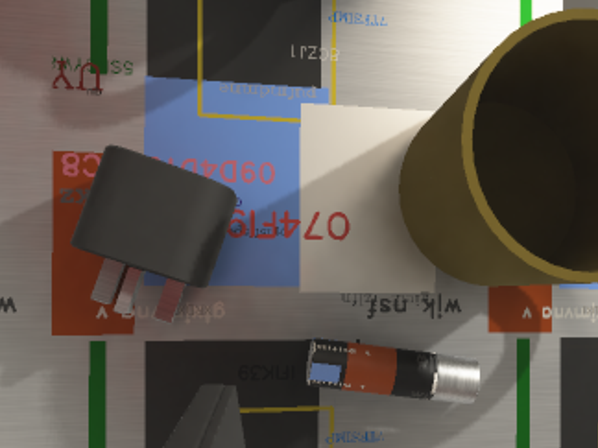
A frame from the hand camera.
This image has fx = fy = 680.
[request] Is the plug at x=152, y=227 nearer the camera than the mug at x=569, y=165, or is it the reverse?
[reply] plug
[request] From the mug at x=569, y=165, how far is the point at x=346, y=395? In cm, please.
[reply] 13.2
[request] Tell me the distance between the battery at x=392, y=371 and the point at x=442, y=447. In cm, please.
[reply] 4.5
